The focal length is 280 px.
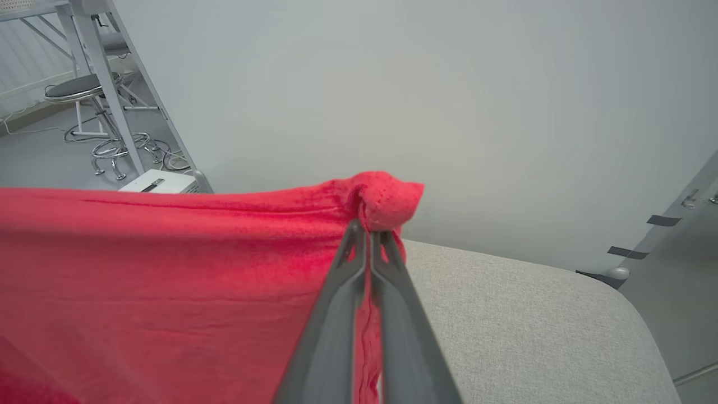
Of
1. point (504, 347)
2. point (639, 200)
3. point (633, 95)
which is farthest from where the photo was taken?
point (639, 200)

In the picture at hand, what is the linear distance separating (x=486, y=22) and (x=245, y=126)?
57.5cm

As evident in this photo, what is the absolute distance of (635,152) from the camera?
0.415m

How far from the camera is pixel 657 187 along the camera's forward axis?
0.433 metres

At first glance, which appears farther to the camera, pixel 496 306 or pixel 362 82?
pixel 362 82

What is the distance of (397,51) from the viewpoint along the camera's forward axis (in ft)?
1.505

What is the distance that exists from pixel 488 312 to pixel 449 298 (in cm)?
5.4

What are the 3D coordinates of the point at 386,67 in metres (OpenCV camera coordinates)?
(0.050, -0.234, 0.480)

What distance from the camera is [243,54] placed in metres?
0.573

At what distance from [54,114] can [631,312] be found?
3.767m

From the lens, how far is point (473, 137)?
50.2cm

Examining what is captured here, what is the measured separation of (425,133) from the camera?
0.533 meters

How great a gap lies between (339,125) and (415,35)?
23.2 cm

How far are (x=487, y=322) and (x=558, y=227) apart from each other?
321mm

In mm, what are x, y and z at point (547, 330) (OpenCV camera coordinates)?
(248, 170, 351)

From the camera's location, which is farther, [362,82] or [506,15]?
[362,82]

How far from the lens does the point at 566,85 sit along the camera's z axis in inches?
15.67

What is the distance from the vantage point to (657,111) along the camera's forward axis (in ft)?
1.223

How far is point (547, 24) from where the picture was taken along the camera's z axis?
36.3cm

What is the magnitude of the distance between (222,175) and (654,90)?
3.337 feet

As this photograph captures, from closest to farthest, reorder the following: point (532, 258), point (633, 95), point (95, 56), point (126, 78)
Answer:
point (633, 95)
point (532, 258)
point (95, 56)
point (126, 78)

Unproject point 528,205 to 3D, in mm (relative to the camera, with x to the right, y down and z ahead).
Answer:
(341, 11, 544)

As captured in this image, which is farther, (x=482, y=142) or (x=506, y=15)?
(x=482, y=142)
